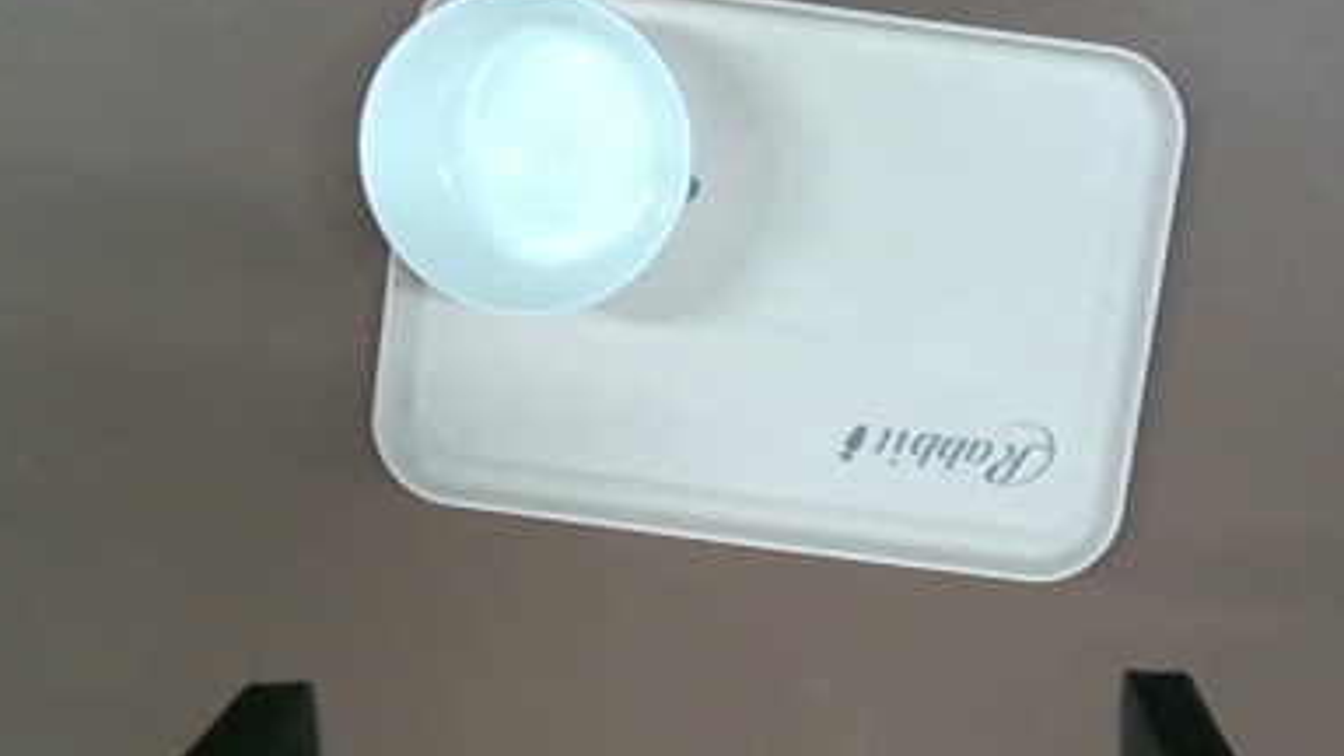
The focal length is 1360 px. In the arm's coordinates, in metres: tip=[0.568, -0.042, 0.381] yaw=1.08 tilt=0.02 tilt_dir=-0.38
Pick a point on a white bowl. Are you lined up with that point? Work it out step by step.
White bowl: at (526, 138)
Going straight down, the gripper lands at: (786, 240)
Offset right in the picture: about -0.100 m
Offset up in the picture: about 0.044 m
Picture right, in the arm's axes = (cos(yaw), sin(yaw)) = (cos(1.08), sin(1.08)) = (0.471, 0.882)
Picture up, in the arm's axes = (-sin(yaw), cos(yaw)) = (-0.882, 0.471)
Move = offset right * picture right + offset up * picture up = -0.100 * (0.471, 0.882) + 0.044 * (-0.882, 0.471) = (-0.086, -0.067) m
Goal = tip + move = (0.568, -0.042) + (-0.086, -0.067) = (0.482, -0.109) m
Distance to move = sqrt((-0.086)^2 + (-0.067)^2) = 0.109 m
Lined up (within 0.02 m)? 0.109 >= 0.02, so no
